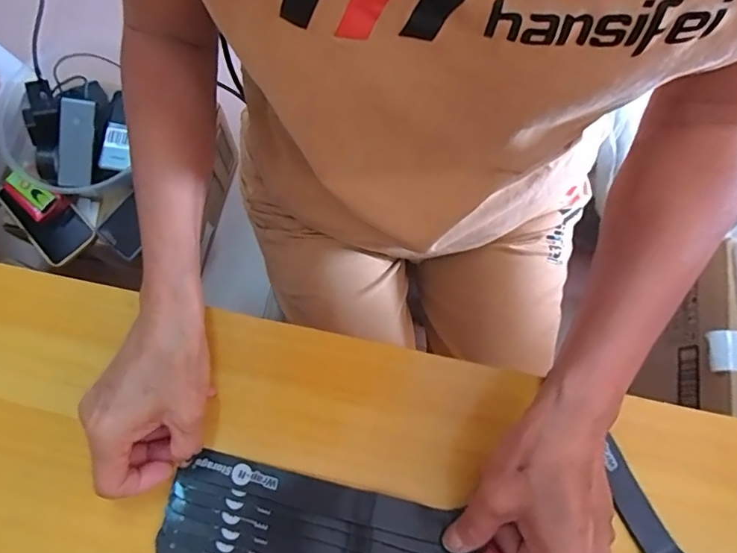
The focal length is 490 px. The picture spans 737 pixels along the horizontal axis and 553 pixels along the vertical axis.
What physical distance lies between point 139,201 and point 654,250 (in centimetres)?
30.7

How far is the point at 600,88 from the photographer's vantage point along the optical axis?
0.247m

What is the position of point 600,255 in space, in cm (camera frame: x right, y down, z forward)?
(13.8, -1.3, 31.8)

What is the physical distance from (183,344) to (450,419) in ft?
0.597

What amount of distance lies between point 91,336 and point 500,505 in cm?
28.8

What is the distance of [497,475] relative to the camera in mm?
286

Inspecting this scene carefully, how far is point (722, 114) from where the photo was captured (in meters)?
0.295

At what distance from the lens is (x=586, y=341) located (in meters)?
0.291

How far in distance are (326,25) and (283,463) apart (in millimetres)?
264

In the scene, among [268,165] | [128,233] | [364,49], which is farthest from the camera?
[128,233]

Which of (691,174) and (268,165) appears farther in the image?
(268,165)

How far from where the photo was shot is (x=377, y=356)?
0.355 m

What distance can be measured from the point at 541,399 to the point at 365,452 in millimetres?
118

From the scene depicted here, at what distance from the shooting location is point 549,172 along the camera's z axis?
1.343 feet

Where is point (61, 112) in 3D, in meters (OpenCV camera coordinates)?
(-0.429, -0.229, 0.629)

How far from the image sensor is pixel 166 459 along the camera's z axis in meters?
0.309

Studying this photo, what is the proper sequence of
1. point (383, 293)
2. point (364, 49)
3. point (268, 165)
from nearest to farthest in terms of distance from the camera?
1. point (364, 49)
2. point (268, 165)
3. point (383, 293)

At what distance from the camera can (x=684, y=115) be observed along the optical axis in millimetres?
309

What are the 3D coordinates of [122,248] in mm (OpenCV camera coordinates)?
(-359, -40, 674)

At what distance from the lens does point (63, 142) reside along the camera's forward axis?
0.637 m

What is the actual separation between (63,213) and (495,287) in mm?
631

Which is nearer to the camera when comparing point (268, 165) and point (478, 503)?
point (478, 503)

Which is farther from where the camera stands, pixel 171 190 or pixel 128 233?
pixel 128 233
